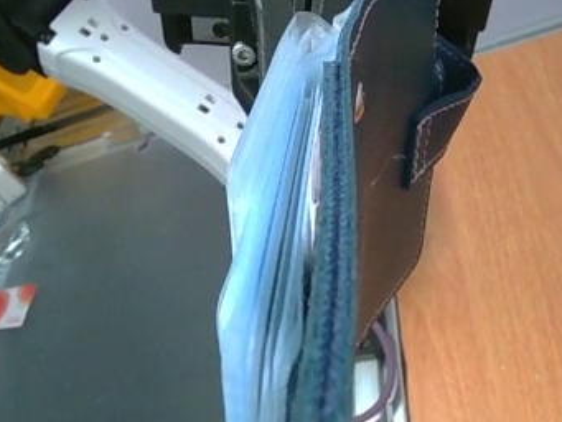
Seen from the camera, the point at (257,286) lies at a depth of 7.1 centimetres.
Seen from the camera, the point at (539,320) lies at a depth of 48.8 centimetres.
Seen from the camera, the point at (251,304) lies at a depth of 7.0 centimetres.
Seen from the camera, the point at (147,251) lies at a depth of 70.9 centimetres.
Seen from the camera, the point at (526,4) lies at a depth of 73.1 centimetres.
